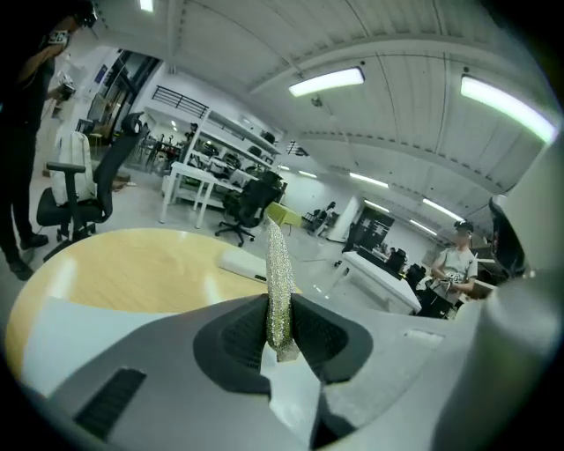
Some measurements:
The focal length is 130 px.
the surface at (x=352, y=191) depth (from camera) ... 518.3cm
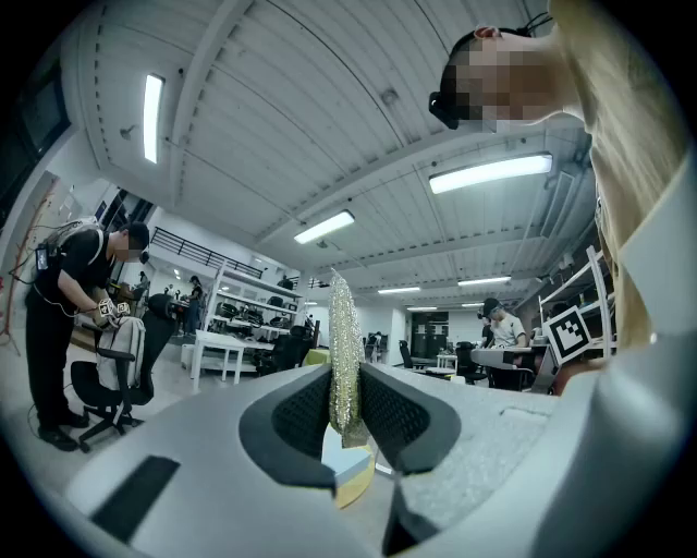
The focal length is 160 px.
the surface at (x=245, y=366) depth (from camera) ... 273.5cm
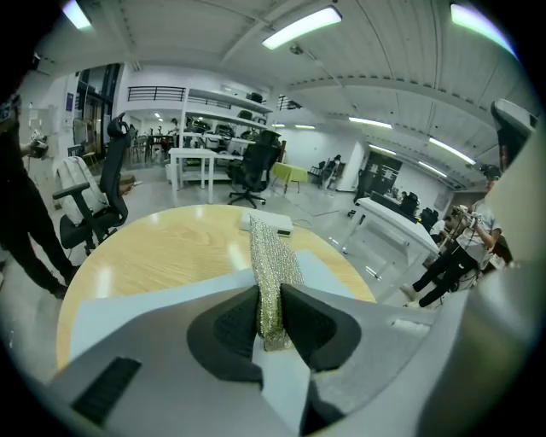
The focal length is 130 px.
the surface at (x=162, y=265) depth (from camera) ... 18.3cm
